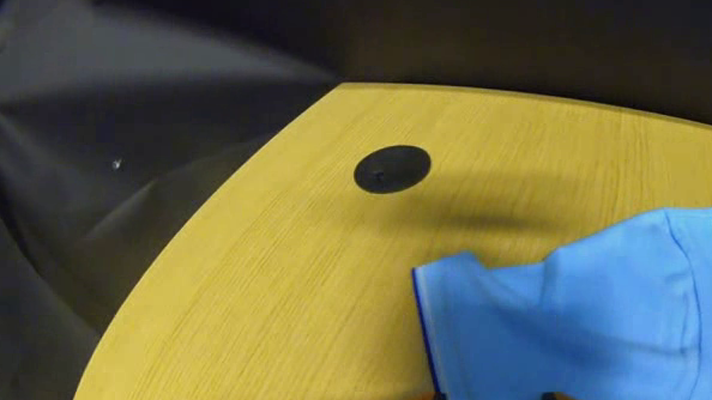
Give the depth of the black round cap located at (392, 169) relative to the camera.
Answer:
~10.8 inches
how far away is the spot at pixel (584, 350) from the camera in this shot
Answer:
~5.1 inches
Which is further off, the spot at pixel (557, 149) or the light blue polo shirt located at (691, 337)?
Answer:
The spot at pixel (557, 149)
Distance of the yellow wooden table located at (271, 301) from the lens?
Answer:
~8.5 inches
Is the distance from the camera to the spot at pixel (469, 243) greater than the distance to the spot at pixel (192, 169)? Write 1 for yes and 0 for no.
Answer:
0
